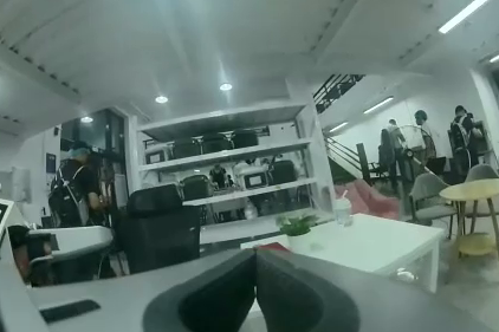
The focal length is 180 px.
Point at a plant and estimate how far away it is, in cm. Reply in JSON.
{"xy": [295, 227], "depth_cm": 69.4}
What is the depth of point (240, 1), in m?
1.451
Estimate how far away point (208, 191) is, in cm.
179.6
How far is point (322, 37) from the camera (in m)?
2.097
